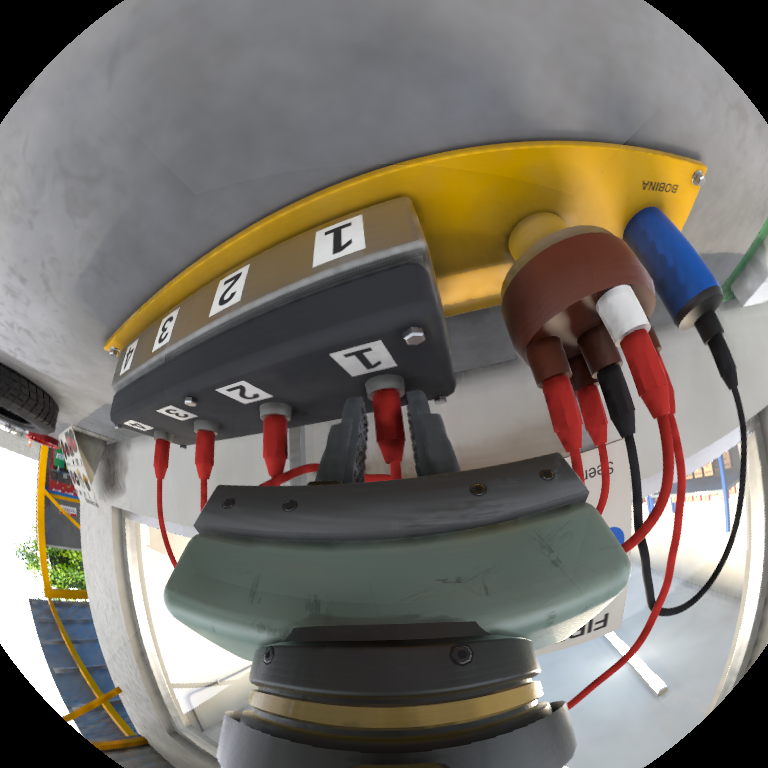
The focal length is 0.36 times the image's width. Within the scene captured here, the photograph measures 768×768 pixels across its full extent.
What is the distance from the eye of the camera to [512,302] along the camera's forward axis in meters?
0.143

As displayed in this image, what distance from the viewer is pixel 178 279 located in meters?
0.168

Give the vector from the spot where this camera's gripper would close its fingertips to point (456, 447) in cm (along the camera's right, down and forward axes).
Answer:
(10.4, 7.8, 22.6)

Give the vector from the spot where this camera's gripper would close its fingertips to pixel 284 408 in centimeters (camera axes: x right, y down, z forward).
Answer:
(-6.9, 0.2, 1.8)

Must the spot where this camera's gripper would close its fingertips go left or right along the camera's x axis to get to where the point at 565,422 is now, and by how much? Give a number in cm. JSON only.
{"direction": "right", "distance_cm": 9.1}

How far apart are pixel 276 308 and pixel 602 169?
0.233m

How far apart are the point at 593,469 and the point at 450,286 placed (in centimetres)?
24.6

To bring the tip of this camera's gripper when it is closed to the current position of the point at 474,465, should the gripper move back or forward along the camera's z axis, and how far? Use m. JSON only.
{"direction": "forward", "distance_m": 0.209}

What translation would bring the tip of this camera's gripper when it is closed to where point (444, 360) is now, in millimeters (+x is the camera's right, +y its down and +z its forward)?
(32, -28, -9)

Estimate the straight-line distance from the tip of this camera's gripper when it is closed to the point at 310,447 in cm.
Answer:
34.0

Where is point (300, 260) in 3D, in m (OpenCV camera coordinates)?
(-0.047, -0.070, 0.143)

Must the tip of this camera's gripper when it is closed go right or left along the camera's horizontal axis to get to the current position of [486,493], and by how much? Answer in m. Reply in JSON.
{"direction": "right", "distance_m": 0.025}

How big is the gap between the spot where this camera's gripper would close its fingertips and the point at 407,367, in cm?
2.8

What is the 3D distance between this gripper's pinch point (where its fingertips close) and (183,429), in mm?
204

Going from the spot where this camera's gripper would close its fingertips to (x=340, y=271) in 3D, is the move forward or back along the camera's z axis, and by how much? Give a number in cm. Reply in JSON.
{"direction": "back", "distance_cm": 3.1}

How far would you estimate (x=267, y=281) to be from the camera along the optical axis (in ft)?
0.479

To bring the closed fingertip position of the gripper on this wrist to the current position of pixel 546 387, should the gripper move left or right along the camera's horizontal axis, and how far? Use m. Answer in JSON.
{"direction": "right", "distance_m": 0.086}

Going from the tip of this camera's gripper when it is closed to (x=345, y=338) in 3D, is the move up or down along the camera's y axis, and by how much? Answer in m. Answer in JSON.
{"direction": "up", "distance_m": 0.035}

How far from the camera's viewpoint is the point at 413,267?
0.121 meters

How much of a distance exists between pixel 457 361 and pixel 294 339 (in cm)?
28.7
